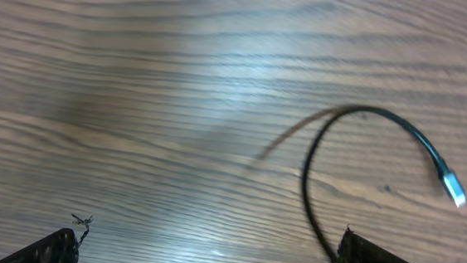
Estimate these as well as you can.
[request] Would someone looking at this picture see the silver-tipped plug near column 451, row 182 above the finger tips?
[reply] yes
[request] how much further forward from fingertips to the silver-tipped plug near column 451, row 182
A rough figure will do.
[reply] around 12cm
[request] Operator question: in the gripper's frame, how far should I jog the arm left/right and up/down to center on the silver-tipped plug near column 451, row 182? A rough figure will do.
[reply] right 21cm, down 5cm
